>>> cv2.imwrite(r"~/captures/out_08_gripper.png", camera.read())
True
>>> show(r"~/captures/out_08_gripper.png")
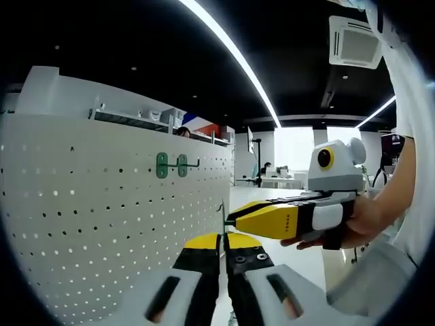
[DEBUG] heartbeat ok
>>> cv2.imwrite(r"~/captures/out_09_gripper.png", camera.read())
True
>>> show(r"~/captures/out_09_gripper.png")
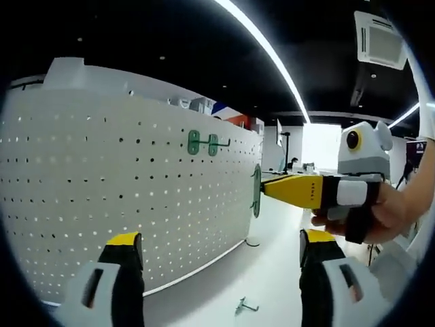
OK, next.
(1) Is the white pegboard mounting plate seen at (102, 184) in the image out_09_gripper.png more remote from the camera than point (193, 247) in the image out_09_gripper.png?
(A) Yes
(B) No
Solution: (B)
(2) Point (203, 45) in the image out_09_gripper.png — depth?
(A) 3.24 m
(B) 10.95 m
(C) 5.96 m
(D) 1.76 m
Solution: (D)
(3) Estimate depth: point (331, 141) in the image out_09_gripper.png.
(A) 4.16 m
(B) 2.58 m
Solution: (A)
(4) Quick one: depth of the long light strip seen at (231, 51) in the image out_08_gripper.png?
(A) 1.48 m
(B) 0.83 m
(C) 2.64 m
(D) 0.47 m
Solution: (A)
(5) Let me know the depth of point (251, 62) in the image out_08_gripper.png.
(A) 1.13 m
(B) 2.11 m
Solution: (B)
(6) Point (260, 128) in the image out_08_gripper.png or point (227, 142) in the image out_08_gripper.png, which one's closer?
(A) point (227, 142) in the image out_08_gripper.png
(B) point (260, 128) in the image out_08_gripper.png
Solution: (A)
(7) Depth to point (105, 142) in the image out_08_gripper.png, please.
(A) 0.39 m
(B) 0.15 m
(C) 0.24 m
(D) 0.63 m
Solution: (B)
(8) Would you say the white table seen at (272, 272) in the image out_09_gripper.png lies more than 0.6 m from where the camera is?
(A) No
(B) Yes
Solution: (A)
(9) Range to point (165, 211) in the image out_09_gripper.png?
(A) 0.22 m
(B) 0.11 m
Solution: (A)
